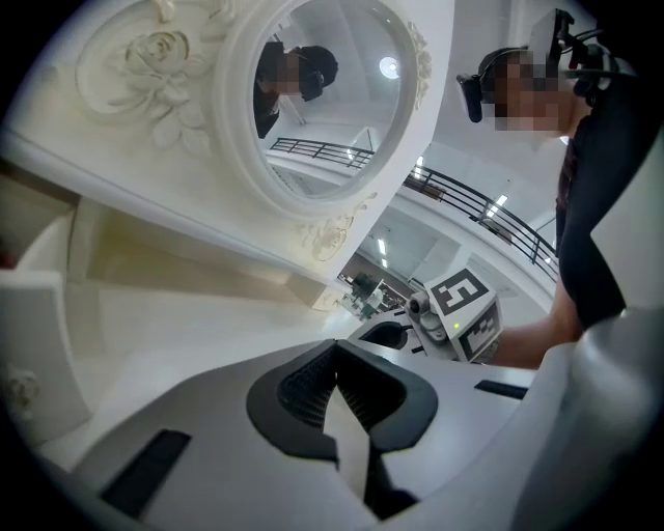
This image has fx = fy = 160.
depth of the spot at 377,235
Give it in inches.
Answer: 173.3
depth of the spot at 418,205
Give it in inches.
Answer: 102.8
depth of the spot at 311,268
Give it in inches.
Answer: 19.0
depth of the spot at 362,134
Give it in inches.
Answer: 153.8
